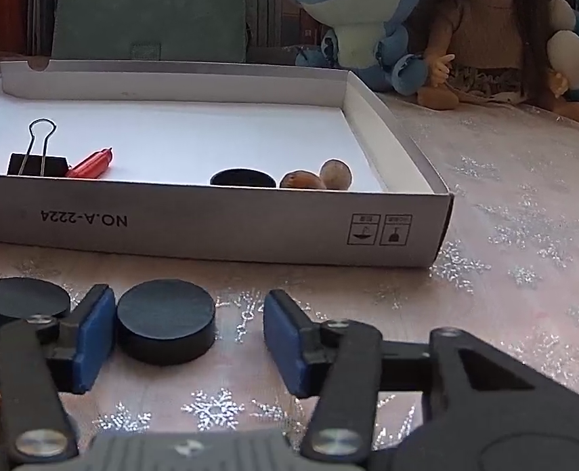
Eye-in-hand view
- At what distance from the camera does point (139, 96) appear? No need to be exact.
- 0.39 m
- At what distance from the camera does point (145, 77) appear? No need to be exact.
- 0.38 m
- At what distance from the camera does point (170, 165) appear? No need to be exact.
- 0.28 m
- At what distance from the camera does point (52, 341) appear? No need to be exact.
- 0.09 m
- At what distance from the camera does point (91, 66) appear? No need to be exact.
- 0.37 m
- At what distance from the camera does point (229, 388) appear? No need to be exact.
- 0.15 m
